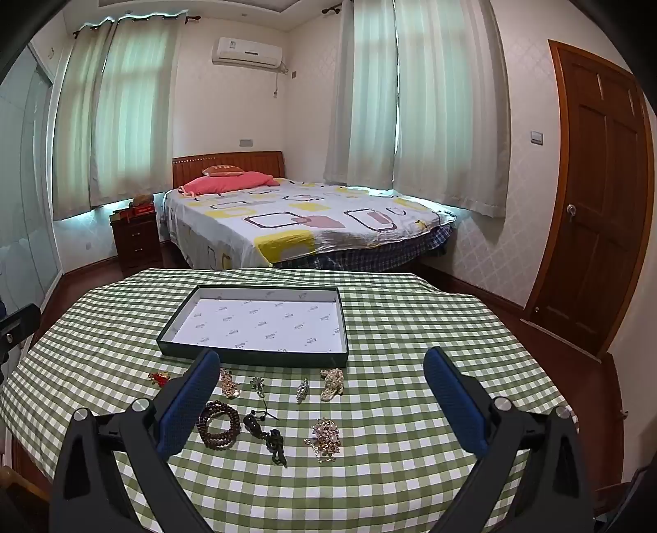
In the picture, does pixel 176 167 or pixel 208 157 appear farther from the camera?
pixel 208 157

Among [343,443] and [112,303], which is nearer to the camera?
[343,443]

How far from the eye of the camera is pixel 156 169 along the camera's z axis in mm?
1932

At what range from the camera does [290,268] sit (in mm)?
844

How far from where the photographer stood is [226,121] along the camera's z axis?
2.31 m

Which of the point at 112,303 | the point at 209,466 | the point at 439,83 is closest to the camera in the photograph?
the point at 209,466

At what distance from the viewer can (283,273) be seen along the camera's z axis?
2.419 feet

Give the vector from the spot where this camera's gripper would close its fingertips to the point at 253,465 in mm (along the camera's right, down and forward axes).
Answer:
(-79, 181, 102)

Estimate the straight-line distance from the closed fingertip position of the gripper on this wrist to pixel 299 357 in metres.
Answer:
0.26

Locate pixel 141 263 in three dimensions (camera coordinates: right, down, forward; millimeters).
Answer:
(-1679, -175, 1944)

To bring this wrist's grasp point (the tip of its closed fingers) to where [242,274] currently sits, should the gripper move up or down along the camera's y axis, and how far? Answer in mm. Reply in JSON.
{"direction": "up", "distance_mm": 58}

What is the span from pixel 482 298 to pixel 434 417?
1.65 meters

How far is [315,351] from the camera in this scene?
0.42 meters

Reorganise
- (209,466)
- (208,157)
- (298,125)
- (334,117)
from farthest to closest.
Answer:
(298,125) → (208,157) → (334,117) → (209,466)

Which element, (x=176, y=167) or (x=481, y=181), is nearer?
(x=481, y=181)

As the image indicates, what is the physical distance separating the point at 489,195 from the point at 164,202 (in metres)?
2.73

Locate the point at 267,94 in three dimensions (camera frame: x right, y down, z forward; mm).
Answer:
(-652, -2341, 2438)

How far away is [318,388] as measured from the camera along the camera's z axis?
35.3 centimetres

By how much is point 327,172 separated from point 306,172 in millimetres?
451

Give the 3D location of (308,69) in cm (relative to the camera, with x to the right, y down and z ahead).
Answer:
(-12.1, -245.7, 212.1)

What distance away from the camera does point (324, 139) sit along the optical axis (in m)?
2.34

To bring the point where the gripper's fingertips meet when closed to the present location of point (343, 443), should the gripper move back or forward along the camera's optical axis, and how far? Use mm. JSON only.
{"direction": "forward", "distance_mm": 138}

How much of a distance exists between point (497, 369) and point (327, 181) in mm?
2343

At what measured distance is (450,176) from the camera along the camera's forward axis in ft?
4.69

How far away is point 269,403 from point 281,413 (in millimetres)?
25

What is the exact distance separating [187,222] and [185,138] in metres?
1.52

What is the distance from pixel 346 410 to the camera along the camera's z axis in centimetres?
31.6
